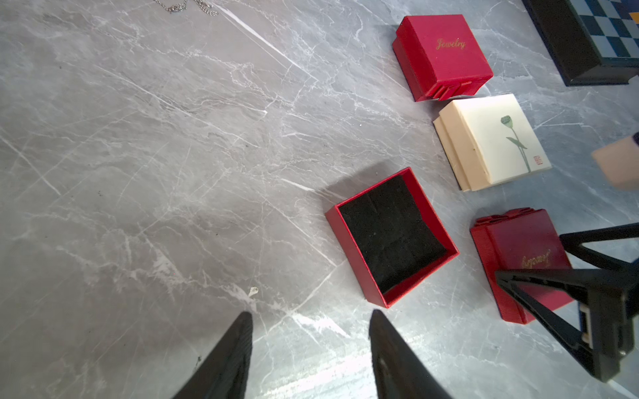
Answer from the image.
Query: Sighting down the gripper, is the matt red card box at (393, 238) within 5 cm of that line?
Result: nope
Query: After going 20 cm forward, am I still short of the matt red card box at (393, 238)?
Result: nope
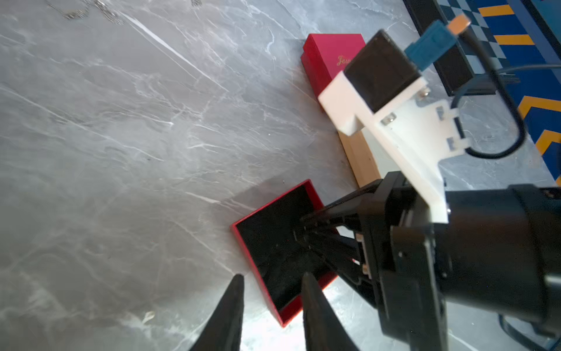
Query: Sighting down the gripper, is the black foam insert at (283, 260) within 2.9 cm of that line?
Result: nope
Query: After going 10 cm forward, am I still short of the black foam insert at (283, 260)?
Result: nope
